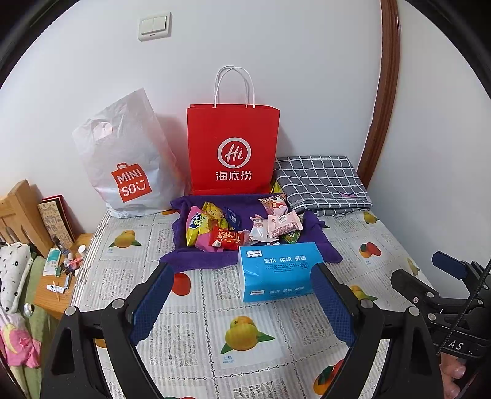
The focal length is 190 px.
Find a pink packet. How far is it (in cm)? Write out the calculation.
Pixel: (282, 225)
Edges: (268, 227), (299, 219)
Size in the image = sqrt((299 - 268)^2 + (227 - 219)^2) = 32 px
Physical size: about 7.1 cm
Depth = focal length * physical size / size in the image = 190 * 7.1 / 32 = 42.2 cm
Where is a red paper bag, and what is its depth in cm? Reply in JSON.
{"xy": [230, 139], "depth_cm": 42.9}
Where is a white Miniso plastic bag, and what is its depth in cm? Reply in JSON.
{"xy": [128, 160], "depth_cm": 36.1}
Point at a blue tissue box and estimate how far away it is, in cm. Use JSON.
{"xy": [273, 272], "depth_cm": 29.6}
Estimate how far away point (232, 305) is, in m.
0.30
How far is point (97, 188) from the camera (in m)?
0.40
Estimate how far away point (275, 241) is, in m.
0.41
